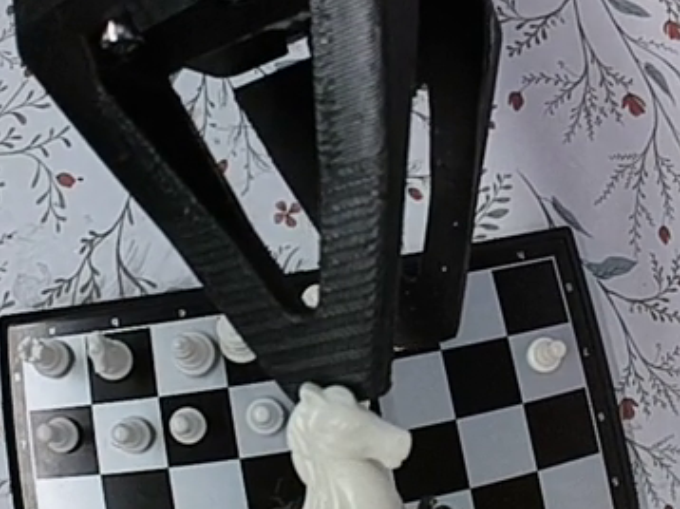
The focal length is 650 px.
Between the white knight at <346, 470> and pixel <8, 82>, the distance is 13.3 in.
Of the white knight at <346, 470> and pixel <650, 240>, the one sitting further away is pixel <650, 240>.
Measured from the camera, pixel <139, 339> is 11.0 in away.
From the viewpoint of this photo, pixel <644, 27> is 14.2 in away.
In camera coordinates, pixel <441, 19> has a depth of 5.4 in.
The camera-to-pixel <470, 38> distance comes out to 5.3 in.
